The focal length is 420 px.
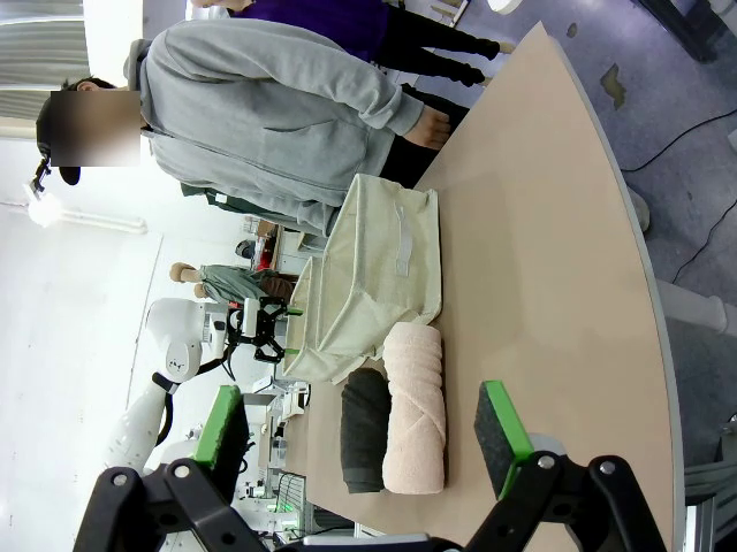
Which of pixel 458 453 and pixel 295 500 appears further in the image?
pixel 295 500

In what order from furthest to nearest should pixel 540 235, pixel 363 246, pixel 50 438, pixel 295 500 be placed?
pixel 50 438 > pixel 295 500 > pixel 363 246 > pixel 540 235

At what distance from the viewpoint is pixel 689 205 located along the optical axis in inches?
36.69

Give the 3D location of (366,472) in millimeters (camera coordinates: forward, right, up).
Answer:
(608, -5, -293)

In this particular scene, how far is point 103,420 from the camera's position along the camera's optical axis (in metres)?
3.768

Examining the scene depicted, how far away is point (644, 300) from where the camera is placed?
0.267 meters

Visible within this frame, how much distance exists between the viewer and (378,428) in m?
0.640

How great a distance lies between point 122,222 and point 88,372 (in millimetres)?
1810

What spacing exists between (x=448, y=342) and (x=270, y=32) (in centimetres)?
58.7

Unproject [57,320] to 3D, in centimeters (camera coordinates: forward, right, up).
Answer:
(385.4, -360.0, -41.3)

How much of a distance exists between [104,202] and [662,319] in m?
5.077

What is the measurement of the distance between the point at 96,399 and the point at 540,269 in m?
4.849

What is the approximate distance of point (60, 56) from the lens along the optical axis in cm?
219.1

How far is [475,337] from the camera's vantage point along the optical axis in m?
0.489

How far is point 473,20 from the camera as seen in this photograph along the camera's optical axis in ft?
7.786

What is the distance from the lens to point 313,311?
81.8 cm

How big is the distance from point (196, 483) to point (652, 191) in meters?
1.386

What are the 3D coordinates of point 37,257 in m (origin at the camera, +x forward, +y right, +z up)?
(3.939, -4.044, 0.334)

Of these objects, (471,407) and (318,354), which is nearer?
(471,407)

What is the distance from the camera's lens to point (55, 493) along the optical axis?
319.1 cm

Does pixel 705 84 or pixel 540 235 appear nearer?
pixel 540 235

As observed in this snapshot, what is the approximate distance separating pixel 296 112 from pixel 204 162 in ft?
0.771

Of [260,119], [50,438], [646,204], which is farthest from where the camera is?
[50,438]
